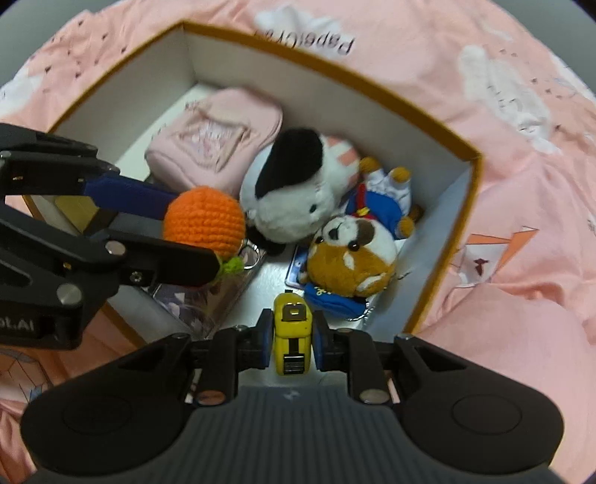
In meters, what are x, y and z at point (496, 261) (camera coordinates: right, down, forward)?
(0.189, 0.009, 0.211)

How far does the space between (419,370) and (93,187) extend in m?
0.150

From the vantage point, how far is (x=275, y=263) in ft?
0.777

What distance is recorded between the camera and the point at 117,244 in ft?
0.266

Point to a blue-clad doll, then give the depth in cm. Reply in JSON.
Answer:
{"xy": [387, 197], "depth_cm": 20.8}

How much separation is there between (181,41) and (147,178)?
0.148 m

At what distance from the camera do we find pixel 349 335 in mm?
102

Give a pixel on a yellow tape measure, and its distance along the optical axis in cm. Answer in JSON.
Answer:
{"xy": [292, 328], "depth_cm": 12.6}

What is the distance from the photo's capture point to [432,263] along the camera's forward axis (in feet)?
0.482

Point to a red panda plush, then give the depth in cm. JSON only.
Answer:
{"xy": [352, 259], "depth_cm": 18.6}

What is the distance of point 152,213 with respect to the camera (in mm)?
136

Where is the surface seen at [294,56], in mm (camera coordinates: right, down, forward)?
(1, -149, 177)

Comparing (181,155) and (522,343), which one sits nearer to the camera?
(522,343)

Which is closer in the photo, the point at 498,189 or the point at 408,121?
the point at 408,121

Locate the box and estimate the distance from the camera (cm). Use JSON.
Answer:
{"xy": [428, 254], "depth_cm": 16.1}

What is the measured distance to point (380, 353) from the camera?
0.088 meters

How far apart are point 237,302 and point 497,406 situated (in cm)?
20.3

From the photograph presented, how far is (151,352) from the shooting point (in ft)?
0.248

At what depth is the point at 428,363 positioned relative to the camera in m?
0.075

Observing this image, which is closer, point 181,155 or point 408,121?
point 408,121

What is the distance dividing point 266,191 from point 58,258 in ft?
0.443
